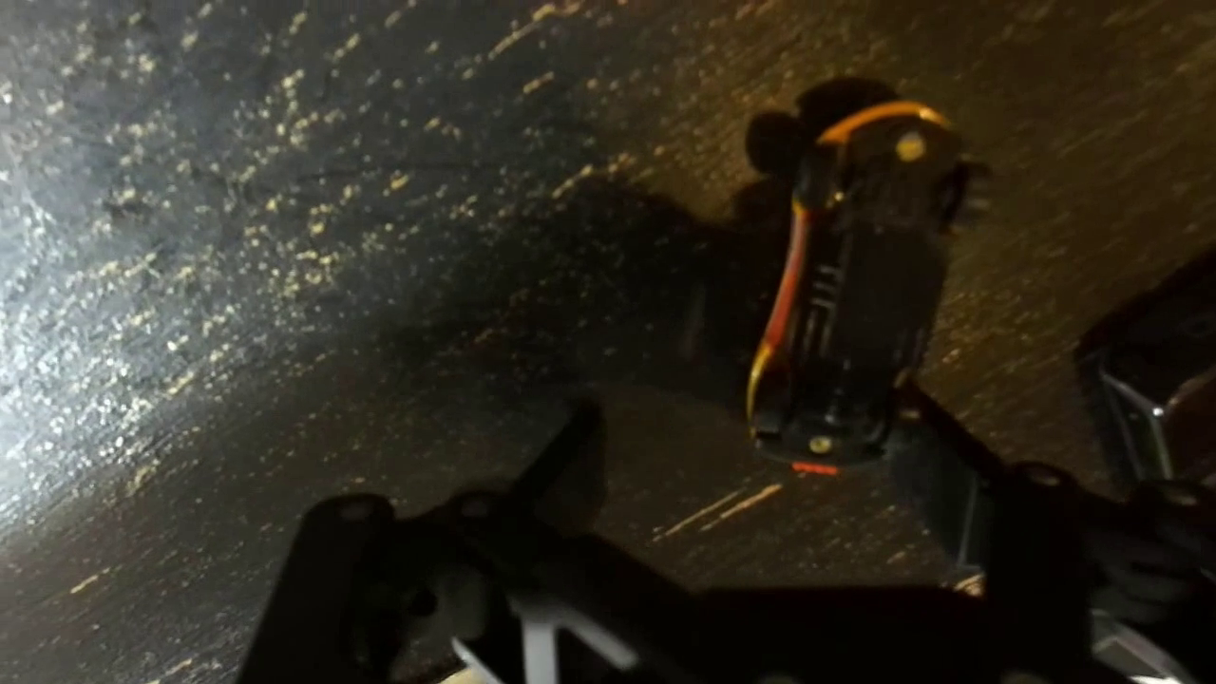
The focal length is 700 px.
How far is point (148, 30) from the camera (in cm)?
10.9
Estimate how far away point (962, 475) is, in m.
0.144
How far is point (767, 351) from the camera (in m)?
0.140
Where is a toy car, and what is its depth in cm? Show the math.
Pixel: (856, 294)
Edges: (819, 464), (907, 101)
Span in the image = √((907 − 819)² + (464 − 101)²) = 374 px
Physical span ≈ 7.2 cm
Depth = focal length × physical span ÷ span in the image = 700 × 7.2 ÷ 374 = 13.5 cm
